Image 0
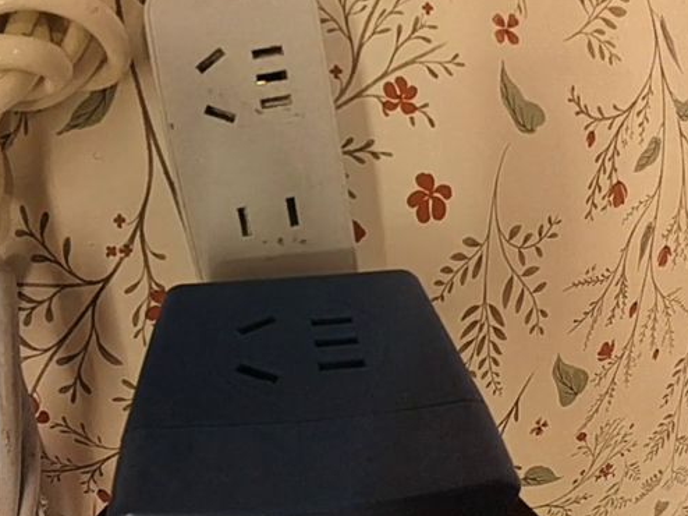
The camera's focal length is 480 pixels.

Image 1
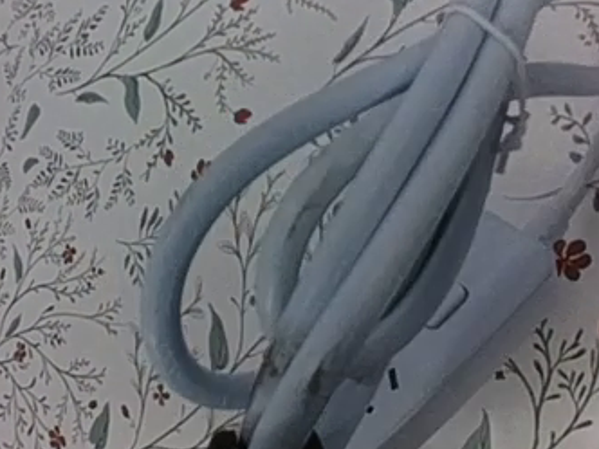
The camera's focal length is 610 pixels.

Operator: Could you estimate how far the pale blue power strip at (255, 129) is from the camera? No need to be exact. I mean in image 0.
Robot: 4 inches
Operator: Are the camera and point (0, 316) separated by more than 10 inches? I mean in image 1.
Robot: yep
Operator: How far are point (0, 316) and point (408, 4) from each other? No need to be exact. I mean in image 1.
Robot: 15 inches
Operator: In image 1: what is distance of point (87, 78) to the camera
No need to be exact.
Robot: 17 inches
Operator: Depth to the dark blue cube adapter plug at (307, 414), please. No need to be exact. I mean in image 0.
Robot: 3 inches
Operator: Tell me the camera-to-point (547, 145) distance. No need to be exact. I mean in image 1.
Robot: 9 inches
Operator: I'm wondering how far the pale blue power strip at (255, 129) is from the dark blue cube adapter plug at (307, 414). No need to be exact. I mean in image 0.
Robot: 3 inches
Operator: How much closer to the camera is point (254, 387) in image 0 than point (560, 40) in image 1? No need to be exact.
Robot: 6 inches
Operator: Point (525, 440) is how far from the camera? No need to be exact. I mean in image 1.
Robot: 9 inches
